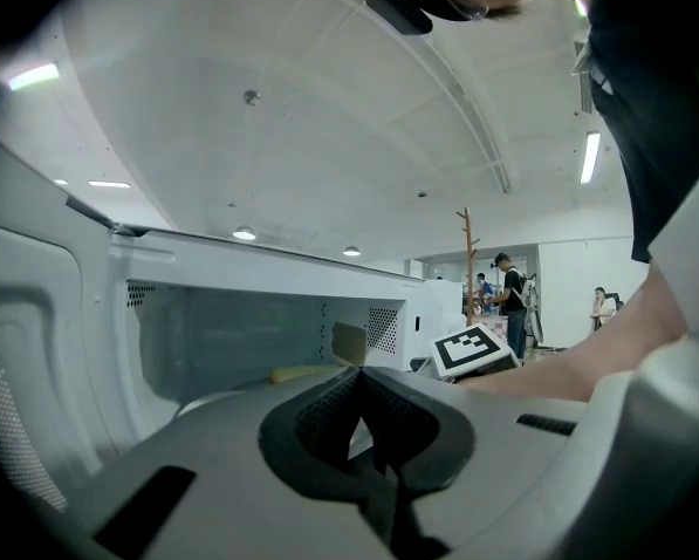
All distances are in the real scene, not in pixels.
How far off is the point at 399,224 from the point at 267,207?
12.040 ft

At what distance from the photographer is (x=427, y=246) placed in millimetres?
4338

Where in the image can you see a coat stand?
(470, 265)

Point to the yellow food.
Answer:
[296, 373]

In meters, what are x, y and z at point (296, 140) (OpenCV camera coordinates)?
(-0.909, -2.365, 2.505)

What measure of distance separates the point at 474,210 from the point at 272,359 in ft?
15.575

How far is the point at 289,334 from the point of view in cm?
37.6

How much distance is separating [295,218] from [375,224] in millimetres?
2440

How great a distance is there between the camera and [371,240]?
5.524 m

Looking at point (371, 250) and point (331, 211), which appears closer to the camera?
point (331, 211)

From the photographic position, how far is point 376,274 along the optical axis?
0.649 feet

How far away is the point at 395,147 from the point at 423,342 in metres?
3.461

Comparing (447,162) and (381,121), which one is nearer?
(381,121)

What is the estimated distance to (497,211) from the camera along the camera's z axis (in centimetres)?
310.4

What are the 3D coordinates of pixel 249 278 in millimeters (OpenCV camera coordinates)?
(-71, -1, 119)

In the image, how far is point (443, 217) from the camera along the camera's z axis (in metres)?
4.006

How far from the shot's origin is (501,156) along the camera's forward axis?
2.039 meters

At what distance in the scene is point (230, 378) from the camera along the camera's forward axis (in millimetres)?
283

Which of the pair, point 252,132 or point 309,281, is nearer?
point 309,281
